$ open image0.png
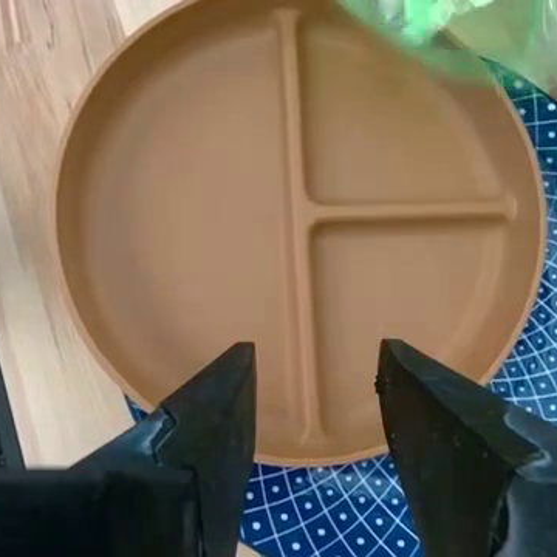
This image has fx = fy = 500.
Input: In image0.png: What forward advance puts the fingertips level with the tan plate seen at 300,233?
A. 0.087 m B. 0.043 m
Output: A
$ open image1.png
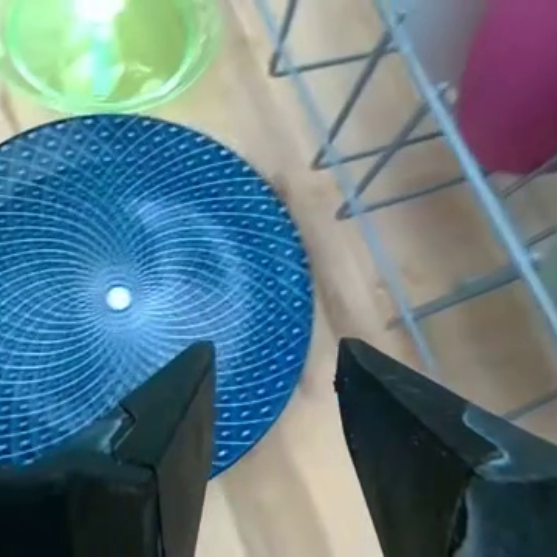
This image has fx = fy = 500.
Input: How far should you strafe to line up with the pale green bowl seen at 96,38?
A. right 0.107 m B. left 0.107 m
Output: B
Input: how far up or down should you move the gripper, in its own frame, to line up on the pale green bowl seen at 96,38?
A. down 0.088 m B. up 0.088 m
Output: B
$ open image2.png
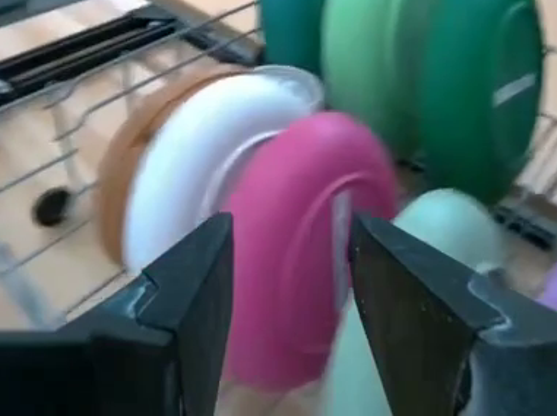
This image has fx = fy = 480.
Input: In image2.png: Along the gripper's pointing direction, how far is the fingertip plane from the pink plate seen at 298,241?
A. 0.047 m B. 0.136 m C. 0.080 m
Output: B
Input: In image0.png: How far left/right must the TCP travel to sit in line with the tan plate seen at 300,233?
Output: Left 0.002 m
